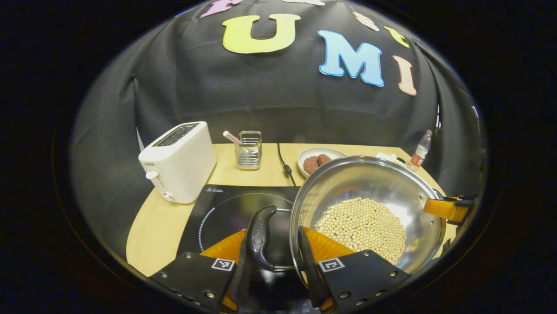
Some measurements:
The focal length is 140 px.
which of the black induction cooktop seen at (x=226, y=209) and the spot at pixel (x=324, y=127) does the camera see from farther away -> the spot at pixel (x=324, y=127)
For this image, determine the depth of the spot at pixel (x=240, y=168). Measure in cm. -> approx. 45.3 cm
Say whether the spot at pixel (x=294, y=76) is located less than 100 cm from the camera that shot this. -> yes
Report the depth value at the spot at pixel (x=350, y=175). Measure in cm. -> approx. 22.5 cm
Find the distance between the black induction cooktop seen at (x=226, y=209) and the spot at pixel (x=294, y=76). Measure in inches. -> approx. 21.7 in
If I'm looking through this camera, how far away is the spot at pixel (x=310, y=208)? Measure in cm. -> approx. 18.7 cm
